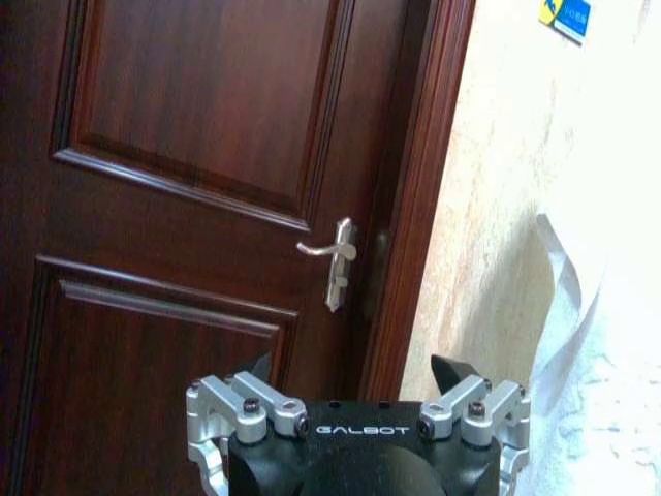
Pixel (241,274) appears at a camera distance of 642 millimeters.
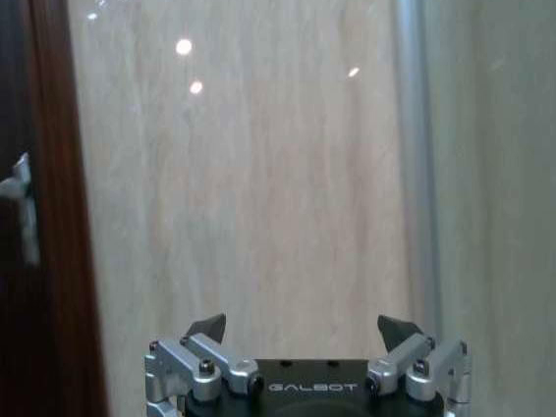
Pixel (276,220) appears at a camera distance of 525 millimeters.
